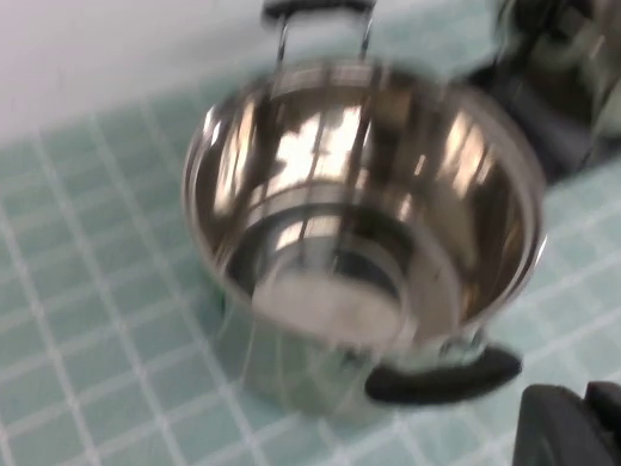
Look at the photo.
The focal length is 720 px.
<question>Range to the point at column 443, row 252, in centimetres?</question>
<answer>59</answer>
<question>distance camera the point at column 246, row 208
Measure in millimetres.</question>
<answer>573</answer>
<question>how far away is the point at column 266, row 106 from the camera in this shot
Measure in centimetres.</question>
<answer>53</answer>
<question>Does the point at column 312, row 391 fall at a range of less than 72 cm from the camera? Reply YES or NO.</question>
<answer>YES.</answer>
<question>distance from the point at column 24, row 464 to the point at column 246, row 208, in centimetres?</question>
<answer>24</answer>
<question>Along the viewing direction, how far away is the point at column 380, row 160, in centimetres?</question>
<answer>59</answer>
